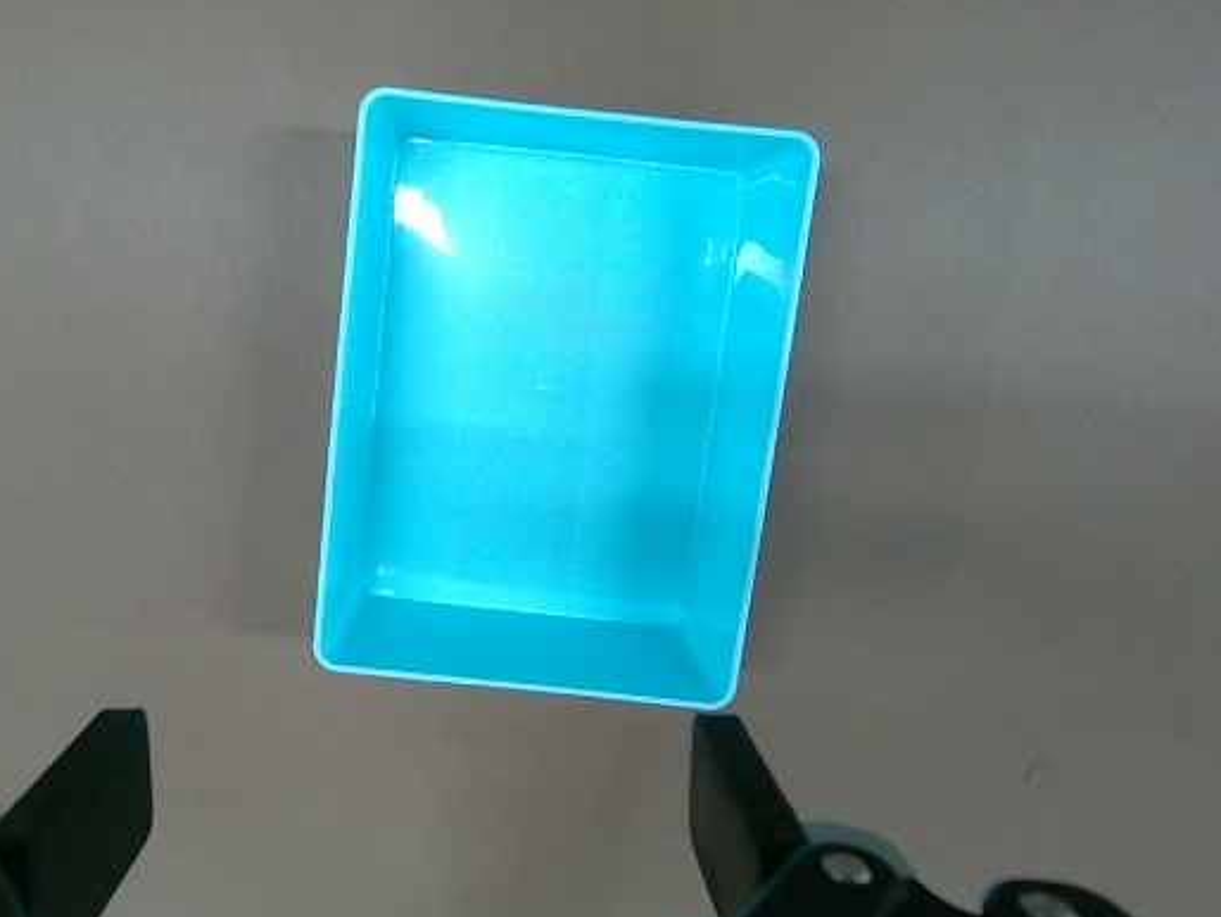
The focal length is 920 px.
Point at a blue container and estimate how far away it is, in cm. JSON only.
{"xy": [573, 283], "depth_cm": 59.0}
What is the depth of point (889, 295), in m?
0.589
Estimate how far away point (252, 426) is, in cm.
60.5
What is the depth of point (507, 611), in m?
0.621
